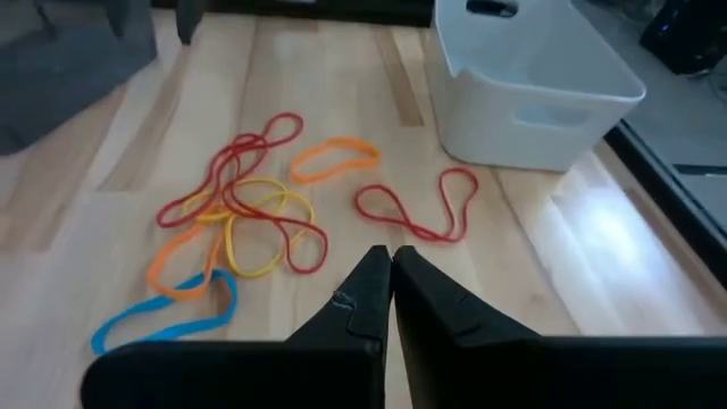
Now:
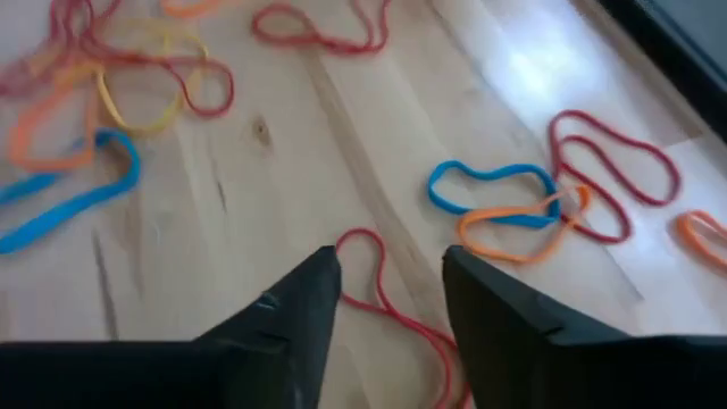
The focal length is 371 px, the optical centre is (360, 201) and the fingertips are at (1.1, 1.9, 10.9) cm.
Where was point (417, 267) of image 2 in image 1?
out of view
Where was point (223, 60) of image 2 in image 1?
[322, 227]
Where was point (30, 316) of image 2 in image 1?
out of view
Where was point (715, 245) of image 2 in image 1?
out of view
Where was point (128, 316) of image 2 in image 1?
out of view
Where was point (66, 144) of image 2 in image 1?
[187, 275]
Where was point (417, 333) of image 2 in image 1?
out of view
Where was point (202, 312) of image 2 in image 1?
out of view
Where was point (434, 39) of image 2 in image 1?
[510, 241]
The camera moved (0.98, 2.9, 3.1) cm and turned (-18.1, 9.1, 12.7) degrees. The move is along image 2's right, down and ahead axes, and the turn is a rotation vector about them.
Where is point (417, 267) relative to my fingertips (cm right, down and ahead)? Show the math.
Match in image 1: out of view, so can't triangulate
Depth by eye ≈ 17.3 cm
Right of the camera = (x - centre x) * depth / focal length = (417 - 360) * 17.3 / 371 = 2.7 cm
Down from the camera = (y - centre y) * depth / focal length = (267 - 201) * 17.3 / 371 = 3.1 cm
From the fingertips = (right, down, depth) - fingertips = (2.7, 3.1, 17.3) - (1.1, 1.9, 10.9) = (1.6, 1.2, 6.4) cm
Between the fingers? no
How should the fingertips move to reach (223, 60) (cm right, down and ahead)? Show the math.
Match in image 1: (322, 227)
Lens distortion: small
With the camera's turn undone = (322, 227) rotated by (18.1, -9.1, -12.7) degrees = (253, 123)
Shift in y = 123 - 60 = 63 px
Pixels from centre = 123 - 201 = -78 px
Depth = (focal length * move down - pixels from centre * move ahead) / shift = (371 * 2.9 - (-78) * 3.1) / 63 = (1075.9 - (-241.8)) / 63 = 1317.7 / 63 = 20.9 cm
Right of the camera = (x - centre x) * depth / focal length = (223 - 360) * 20.9 / 371 = -7.7 cm
Down from the camera = (y - centre y) * depth / focal length = (60 - 201) * 20.9 / 371 = -7.9 cm
From the fingertips = (right, down, depth) - fingertips = (-7.7, -7.9, 20.9) - (1.1, 1.9, 10.9) = (-8.8, -9.8, 10.0) cm
Between the fingers? no
